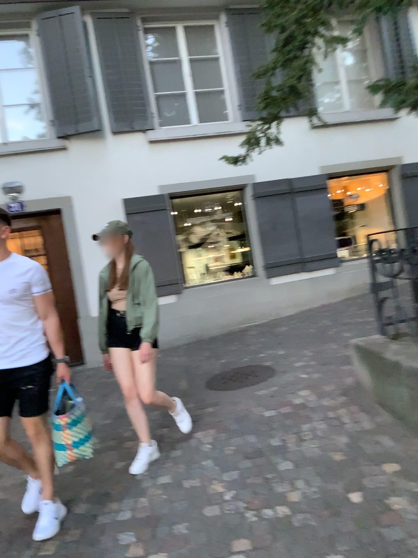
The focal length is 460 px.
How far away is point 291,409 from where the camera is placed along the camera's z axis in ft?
11.6

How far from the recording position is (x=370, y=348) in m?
3.50

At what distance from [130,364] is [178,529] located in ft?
3.52

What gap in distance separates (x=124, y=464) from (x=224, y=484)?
2.66 ft

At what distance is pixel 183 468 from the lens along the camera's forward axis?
116 inches

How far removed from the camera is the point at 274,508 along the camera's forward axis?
7.84 ft

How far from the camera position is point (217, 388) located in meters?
4.39

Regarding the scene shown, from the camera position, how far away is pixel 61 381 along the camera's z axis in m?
2.57

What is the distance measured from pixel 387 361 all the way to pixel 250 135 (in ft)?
6.01

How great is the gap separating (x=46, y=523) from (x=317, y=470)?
1523 millimetres

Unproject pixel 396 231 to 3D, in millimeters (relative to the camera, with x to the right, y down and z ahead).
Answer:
(1453, -323, 3582)

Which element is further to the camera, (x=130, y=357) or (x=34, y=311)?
(x=130, y=357)

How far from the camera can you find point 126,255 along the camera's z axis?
3123mm

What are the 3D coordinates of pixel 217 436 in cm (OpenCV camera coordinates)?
(7, 117, 333)

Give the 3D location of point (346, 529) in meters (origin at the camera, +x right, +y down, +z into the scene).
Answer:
(0.64, 1.19, 2.14)

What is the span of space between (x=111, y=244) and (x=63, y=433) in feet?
4.01

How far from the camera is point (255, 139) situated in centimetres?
256

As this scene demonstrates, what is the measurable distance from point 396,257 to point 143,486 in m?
2.31

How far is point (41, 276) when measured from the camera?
262 cm

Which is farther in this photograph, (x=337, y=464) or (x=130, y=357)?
(x=130, y=357)
